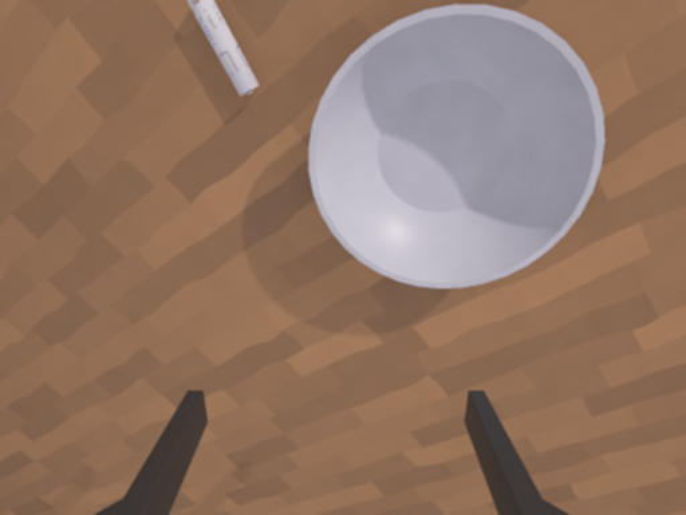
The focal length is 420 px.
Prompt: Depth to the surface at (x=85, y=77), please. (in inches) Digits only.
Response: 8.5

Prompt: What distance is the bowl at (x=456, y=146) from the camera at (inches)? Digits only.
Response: 7.9

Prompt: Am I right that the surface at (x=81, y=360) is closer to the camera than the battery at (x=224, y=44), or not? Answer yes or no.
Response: No

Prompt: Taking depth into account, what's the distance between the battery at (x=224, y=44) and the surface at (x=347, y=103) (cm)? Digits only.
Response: 6.3

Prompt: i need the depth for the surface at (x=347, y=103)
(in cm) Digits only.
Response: 18.2

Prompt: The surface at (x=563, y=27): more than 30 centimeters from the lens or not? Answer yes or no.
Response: No

